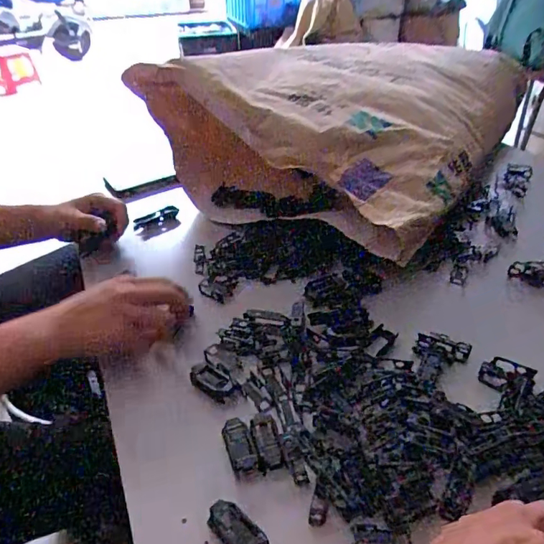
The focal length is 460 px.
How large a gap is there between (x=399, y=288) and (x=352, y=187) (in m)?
0.146

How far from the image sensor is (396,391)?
16.36 inches

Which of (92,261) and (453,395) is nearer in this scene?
(453,395)

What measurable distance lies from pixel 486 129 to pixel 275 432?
2.331 ft

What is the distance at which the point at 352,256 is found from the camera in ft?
1.851

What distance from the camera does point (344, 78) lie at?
0.789m

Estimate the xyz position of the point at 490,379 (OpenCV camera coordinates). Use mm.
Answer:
(207, 102, 431)

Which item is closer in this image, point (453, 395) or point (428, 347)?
point (453, 395)

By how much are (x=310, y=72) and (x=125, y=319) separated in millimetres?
610

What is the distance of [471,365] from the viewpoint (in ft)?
1.467

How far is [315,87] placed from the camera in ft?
2.407

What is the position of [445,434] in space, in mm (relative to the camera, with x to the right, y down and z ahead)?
(142, 133, 373)

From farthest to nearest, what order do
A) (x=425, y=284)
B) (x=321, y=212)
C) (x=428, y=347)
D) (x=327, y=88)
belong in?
(x=327, y=88), (x=321, y=212), (x=425, y=284), (x=428, y=347)

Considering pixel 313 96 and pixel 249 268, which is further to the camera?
pixel 313 96

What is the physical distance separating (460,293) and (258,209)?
1.026 ft

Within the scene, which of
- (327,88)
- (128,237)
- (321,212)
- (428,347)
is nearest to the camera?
(428,347)

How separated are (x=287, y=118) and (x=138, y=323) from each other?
372 millimetres

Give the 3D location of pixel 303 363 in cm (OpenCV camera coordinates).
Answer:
(3.1, 9.0, 44.8)

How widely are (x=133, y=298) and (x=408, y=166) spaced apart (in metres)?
0.418

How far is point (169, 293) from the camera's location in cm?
45.2

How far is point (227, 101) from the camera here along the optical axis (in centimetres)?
69.6

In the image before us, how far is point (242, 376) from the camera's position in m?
0.437

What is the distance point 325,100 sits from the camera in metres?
0.712
